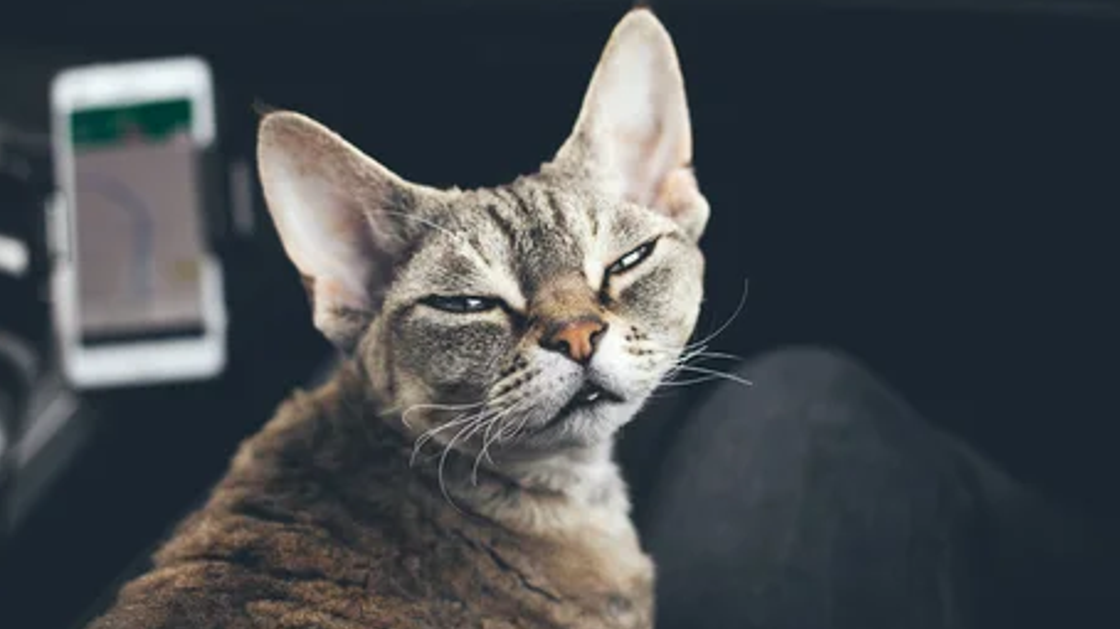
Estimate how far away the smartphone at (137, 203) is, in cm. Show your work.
Edge pixels: (124, 62), (143, 385)
True span parallel to the image plane ≈ 16.5 cm
Apparent span = sqrt((143 - 124)^2 + (385 - 62)^2) = 324 px
Focal length ≈ 1540 px
Depth = focal length * true span / apparent span = 1540 * 16.5 / 324 = 78.4 cm
